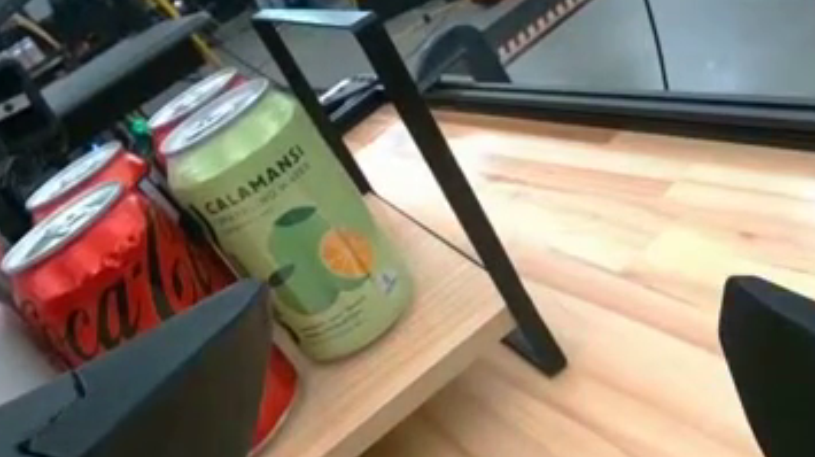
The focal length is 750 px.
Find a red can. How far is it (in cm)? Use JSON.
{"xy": [111, 157], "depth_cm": 36.0}
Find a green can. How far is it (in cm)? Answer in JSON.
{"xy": [253, 171], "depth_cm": 29.7}
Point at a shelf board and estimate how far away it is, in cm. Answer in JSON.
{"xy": [361, 391], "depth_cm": 31.4}
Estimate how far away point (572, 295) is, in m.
0.370
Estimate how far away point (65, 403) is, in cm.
6.8
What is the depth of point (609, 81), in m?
2.570
